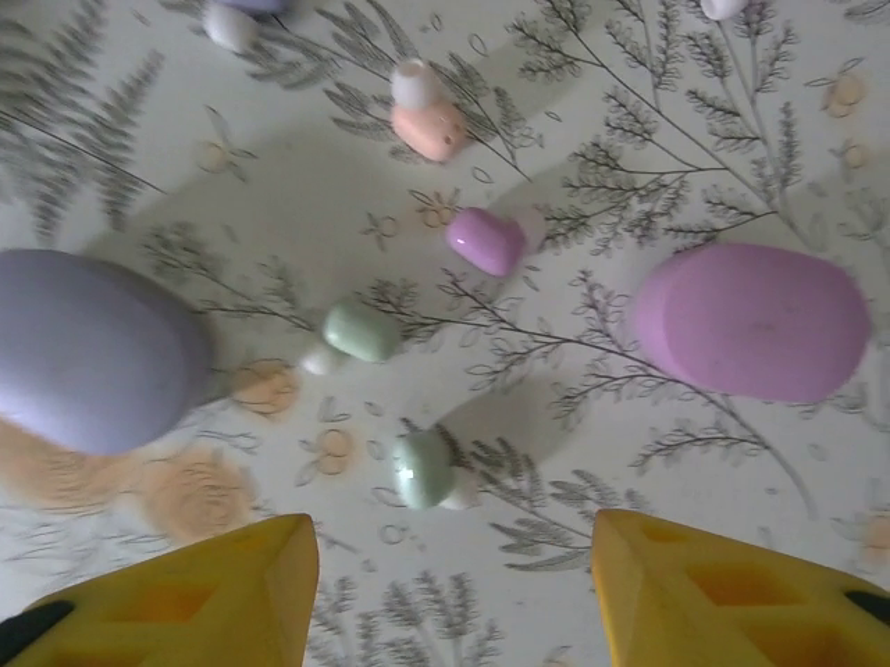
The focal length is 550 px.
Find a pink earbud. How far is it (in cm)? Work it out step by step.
Location: (427, 121)
Edges: (394, 71), (450, 157)
Apparent size = sqrt((450 - 394)^2 + (157 - 71)^2) = 103 px
Real size ≈ 2.6 cm
Distance from the camera = focal length * real size / apparent size = 550 * 2.6 / 103 = 13.9 cm
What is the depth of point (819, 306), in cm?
13.9
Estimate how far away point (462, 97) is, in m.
0.155
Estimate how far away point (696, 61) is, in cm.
16.0
